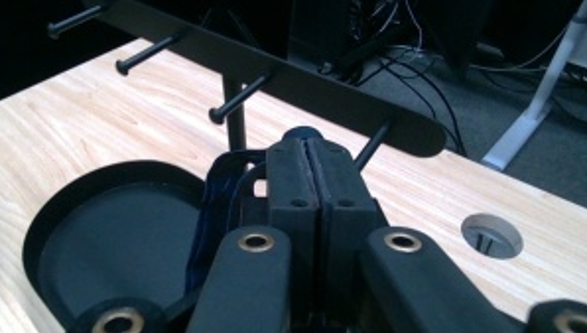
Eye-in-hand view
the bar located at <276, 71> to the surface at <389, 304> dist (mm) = 163
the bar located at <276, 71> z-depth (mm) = 212
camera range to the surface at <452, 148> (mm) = 1469
